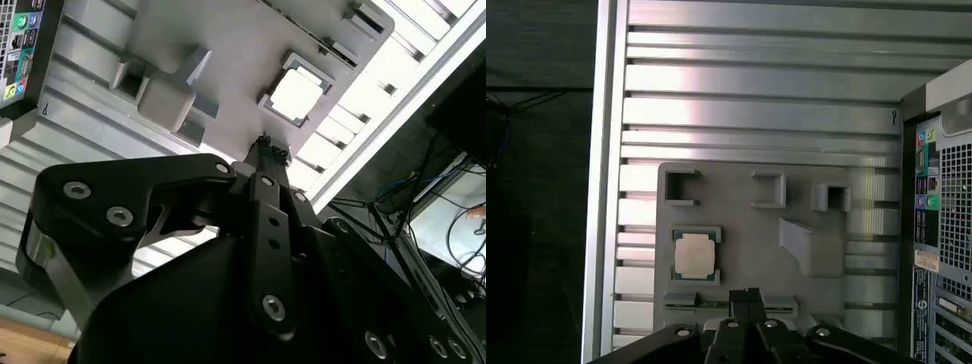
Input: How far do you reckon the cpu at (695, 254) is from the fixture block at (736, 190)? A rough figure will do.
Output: My estimate is 8 centimetres.
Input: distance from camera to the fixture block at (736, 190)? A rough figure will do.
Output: Estimated at 35 centimetres.
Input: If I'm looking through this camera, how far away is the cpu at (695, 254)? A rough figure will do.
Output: 33 centimetres, roughly.
